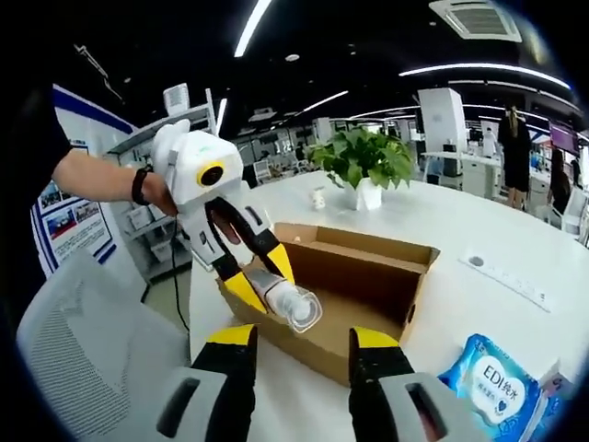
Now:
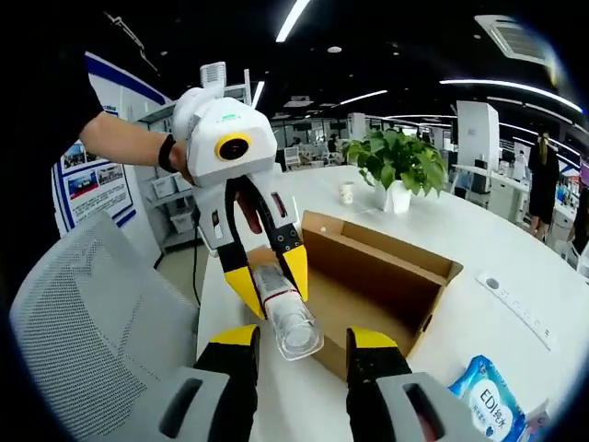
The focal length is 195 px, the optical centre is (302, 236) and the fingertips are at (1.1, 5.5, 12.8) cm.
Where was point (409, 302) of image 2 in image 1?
[391, 296]
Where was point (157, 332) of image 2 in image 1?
[152, 362]
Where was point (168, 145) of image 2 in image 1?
[140, 179]
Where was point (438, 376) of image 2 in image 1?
[435, 362]
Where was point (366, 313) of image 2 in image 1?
[351, 313]
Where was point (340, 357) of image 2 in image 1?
[334, 360]
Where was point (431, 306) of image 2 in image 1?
[413, 295]
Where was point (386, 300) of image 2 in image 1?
[369, 298]
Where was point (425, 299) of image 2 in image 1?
[407, 290]
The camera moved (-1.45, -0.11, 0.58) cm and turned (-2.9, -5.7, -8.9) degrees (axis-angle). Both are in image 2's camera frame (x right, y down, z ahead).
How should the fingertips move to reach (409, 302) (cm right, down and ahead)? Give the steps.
Match in image 1: (391, 296)
Lens distortion: too large to triangulate
Depth by eye ~ 25.7 cm
Right of the camera ~ 16.6 cm
Down from the camera ~ 10.3 cm
Offset = (right, down, depth) - fingertips = (16.6, 10.3, 25.7) - (1.1, 5.5, 12.8) = (15.5, 4.8, 12.9) cm
Between the fingers? no
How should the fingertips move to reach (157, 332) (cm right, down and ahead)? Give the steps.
Match in image 1: (152, 362)
Lens distortion: too large to triangulate
Depth by eye ~ 21.1 cm
Right of the camera ~ -22.3 cm
Down from the camera ~ 14.9 cm
Offset = (right, down, depth) - fingertips = (-22.3, 14.9, 21.1) - (1.1, 5.5, 12.8) = (-23.4, 9.4, 8.3) cm
Between the fingers? no
